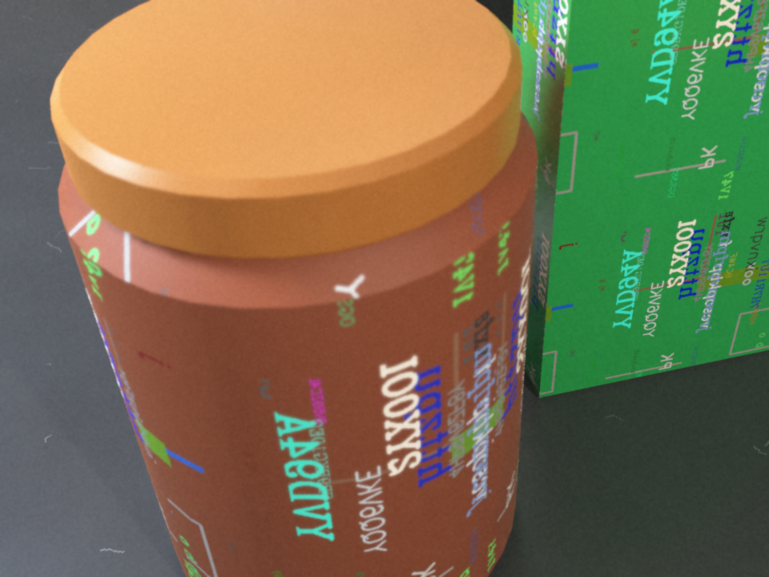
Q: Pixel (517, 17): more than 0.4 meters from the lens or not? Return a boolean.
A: false
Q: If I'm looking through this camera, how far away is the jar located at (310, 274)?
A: 0.144 meters
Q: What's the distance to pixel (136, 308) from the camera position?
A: 0.154 meters
